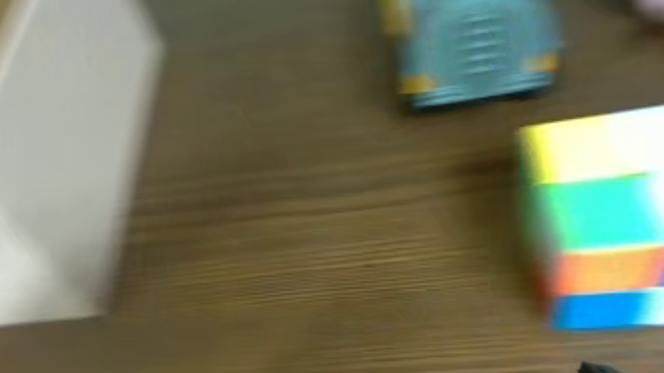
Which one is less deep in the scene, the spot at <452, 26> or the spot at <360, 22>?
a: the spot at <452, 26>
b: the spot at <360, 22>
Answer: a
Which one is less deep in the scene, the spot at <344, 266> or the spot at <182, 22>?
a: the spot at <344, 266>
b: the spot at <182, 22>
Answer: a
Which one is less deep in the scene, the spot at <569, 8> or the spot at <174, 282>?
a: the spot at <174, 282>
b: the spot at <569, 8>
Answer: a
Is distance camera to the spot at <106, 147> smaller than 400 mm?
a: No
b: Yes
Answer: b
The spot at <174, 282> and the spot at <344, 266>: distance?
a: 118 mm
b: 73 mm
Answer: b
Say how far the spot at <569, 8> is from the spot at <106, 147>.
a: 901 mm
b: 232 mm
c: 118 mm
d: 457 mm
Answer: b
